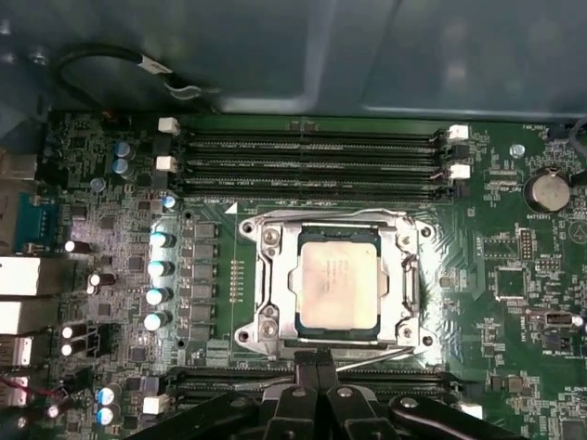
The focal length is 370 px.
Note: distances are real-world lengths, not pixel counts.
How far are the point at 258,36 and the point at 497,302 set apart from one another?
0.173 m

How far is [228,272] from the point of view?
0.191 metres

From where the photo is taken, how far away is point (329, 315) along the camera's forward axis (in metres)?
0.181

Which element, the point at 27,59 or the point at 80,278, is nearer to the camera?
the point at 27,59

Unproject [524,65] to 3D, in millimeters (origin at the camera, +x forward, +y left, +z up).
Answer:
(154, -96, 65)

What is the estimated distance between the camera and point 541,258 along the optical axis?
0.195 meters

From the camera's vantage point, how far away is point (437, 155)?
0.639ft

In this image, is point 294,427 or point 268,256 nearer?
point 294,427

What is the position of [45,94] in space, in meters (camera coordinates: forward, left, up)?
(0.162, 0.110, 0.056)

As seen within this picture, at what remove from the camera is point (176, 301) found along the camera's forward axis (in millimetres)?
188

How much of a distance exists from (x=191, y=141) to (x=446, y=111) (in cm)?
13.7

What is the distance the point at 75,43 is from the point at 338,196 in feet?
0.440

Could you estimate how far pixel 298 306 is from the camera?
0.183 metres

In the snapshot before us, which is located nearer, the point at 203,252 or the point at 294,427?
the point at 294,427

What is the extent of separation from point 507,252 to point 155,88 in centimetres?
20.0

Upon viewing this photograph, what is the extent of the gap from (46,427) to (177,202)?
12.9cm

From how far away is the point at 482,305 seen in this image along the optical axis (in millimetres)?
191

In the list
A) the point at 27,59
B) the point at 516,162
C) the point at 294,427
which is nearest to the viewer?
the point at 294,427

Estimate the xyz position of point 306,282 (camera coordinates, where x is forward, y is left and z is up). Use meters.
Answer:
(0.184, -0.007, -0.031)

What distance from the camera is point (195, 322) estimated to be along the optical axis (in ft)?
0.606

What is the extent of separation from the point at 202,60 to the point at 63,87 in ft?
0.202

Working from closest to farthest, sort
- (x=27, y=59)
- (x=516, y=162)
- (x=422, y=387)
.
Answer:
(x=27, y=59) → (x=422, y=387) → (x=516, y=162)

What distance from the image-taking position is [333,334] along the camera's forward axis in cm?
18.5
